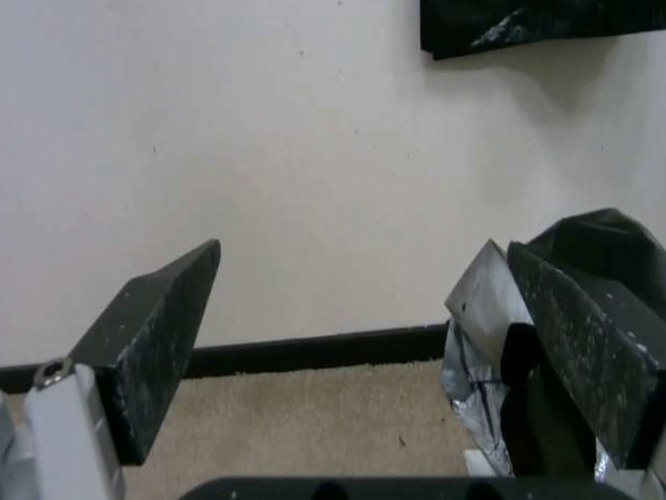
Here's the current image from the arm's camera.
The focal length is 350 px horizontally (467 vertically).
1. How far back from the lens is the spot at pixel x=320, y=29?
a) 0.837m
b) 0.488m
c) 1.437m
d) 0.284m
b) 0.488m
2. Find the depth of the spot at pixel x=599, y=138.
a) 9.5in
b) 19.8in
b) 19.8in
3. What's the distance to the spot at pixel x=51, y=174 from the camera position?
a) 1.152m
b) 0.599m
b) 0.599m
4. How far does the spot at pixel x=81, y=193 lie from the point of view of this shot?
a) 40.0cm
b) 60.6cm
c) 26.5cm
b) 60.6cm
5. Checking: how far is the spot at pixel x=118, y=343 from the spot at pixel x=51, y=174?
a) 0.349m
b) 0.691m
b) 0.691m
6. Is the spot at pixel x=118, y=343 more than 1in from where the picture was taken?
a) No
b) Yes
b) Yes
